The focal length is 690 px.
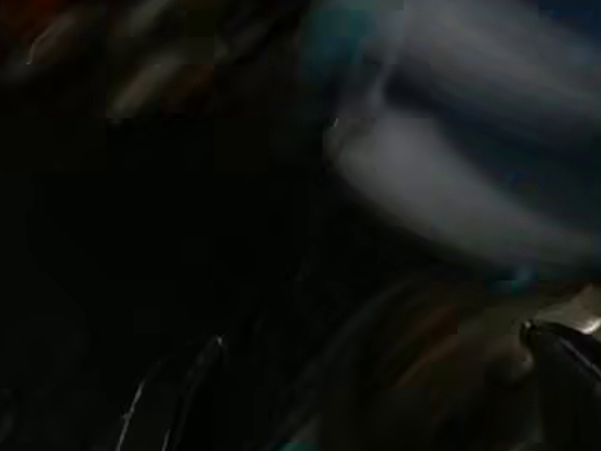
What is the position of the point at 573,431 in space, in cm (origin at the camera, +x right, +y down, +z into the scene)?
(3.6, 2.7, 9.1)

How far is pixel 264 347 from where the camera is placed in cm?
31.2

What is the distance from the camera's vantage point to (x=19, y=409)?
0.792 ft

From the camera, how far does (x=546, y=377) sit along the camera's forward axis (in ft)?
0.339

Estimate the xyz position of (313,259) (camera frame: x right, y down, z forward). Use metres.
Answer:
(0.006, 0.019, 0.391)

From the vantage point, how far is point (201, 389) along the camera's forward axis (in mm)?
89

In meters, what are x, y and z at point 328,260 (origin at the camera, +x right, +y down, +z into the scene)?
(0.015, 0.020, 0.394)

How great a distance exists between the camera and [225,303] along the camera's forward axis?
32.9 cm

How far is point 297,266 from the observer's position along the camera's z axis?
37.9 centimetres

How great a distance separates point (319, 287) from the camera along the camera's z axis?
36.8cm

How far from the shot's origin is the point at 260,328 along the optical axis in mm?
323

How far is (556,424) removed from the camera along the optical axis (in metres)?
0.097
